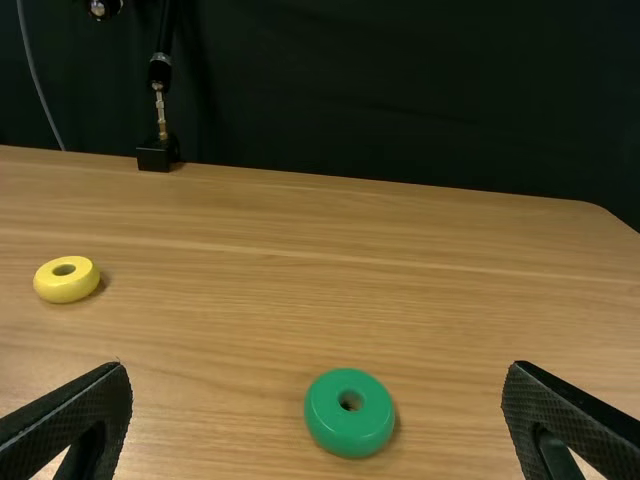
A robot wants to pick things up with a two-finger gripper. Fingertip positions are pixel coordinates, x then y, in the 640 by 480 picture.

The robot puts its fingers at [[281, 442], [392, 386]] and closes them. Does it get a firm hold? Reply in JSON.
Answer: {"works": true}

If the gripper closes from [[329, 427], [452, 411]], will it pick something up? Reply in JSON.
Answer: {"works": false, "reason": "finger_hits_object"}

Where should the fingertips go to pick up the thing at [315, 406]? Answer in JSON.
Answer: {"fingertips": [[289, 401], [407, 436]]}

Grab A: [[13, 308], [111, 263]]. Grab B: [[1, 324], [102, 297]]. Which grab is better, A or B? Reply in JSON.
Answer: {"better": "A", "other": "slips"}

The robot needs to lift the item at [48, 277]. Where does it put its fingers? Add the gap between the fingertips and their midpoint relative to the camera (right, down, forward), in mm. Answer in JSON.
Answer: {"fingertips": [[22, 298], [113, 273]], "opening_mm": 70, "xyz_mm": [-212, 38, 335]}

